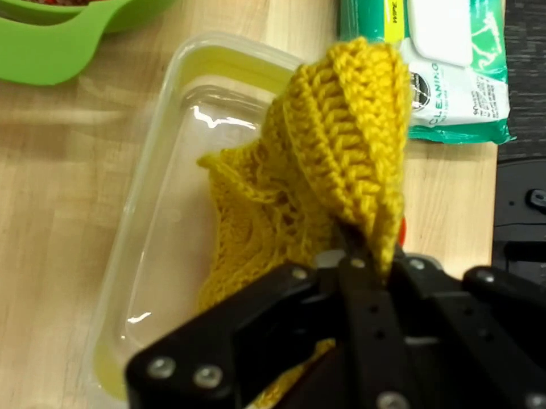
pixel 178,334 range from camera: 0.10 m
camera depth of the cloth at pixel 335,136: 0.15 m
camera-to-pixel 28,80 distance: 0.23 m
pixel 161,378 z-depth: 0.08 m
